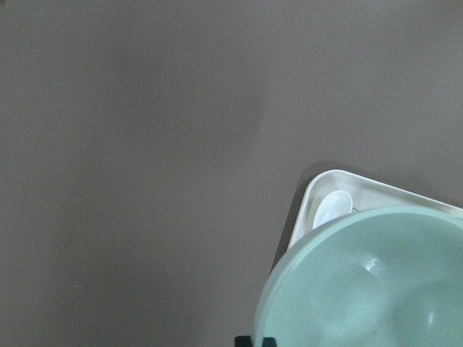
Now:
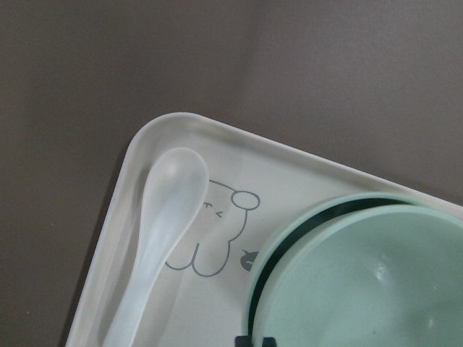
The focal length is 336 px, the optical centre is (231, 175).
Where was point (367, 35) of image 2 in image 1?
[434, 119]
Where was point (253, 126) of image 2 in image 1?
[370, 174]
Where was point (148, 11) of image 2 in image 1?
[314, 111]
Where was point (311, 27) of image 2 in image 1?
[403, 116]
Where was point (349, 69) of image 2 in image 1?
[424, 139]
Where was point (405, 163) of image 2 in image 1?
[455, 192]
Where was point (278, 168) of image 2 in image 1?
[384, 198]
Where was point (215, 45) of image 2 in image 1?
[350, 128]
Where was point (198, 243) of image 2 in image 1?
hidden
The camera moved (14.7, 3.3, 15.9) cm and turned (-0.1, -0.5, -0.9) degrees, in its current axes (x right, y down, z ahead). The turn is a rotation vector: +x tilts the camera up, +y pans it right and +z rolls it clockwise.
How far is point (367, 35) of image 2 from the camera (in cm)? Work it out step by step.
In image 1: (434, 119)
Lens distortion: small
Without the rotation = (434, 119) rotated by (0.1, 0.5, 0.9) degrees = (439, 121)
Disparity in y = 121 - 35 = 86 px
Pixels from centre = 121 - 175 = -54 px
Depth = (focal length × move down - pixels from centre × move ahead) / disparity = (336 × 3.3 - (-54) × 15.9) / 86 = (1108.8 - (-858.6)) / 86 = 1967.4 / 86 = 22.9 cm
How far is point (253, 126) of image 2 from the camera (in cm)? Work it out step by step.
In image 1: (370, 174)
Lens distortion: small
Without the rotation = (370, 174) rotated by (0.1, 0.5, 0.9) degrees = (373, 176)
Disparity in x = 373 - 253 = 120 px
Pixels from centre = 373 - 231 = 142 px
Depth = (focal length × move right - pixels from centre × move ahead) / disparity = (336 × 14.7 - 142 × 15.9) / 120 = (4939.2 - 2257.8) / 120 = 2681.4 / 120 = 22.3 cm
